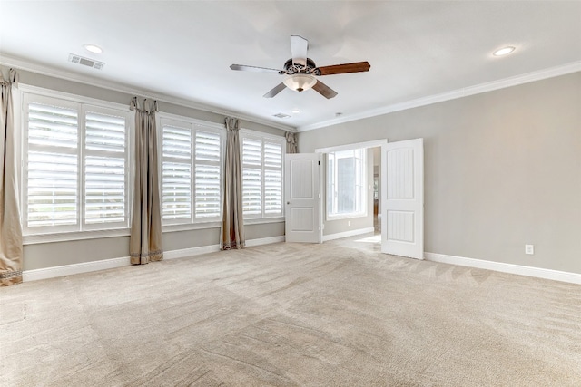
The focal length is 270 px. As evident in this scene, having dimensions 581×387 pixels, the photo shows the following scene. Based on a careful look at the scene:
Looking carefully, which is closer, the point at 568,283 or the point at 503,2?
the point at 503,2

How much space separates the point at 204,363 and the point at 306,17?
3009mm

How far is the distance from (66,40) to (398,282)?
4.92m

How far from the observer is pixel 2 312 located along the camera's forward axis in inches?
104

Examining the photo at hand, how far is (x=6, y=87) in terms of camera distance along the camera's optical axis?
3467 millimetres

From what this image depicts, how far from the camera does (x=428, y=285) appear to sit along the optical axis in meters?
3.43

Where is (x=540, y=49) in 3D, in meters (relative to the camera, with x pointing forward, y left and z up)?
(3.18, -2.92, 1.69)

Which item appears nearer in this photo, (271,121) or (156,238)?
(156,238)

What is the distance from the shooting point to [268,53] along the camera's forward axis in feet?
10.6

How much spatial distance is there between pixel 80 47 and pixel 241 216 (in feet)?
11.9

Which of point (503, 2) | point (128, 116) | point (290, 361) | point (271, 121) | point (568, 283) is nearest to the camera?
point (290, 361)

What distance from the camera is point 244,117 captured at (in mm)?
5969

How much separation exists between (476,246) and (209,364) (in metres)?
4.30

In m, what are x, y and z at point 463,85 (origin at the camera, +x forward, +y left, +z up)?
(4.28, -2.72, 1.70)

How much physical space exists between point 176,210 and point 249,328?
322cm

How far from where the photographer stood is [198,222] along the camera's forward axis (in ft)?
17.1

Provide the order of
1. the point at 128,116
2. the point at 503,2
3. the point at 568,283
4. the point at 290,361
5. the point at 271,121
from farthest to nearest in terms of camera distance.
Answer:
the point at 271,121 → the point at 128,116 → the point at 568,283 → the point at 503,2 → the point at 290,361

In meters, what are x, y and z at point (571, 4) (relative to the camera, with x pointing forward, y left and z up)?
(2.39, -2.47, 1.66)

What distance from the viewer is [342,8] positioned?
2.45 meters

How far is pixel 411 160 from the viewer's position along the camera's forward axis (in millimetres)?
4887

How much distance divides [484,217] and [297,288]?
3190 millimetres

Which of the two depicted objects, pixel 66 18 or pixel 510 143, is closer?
pixel 66 18

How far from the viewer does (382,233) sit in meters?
5.34
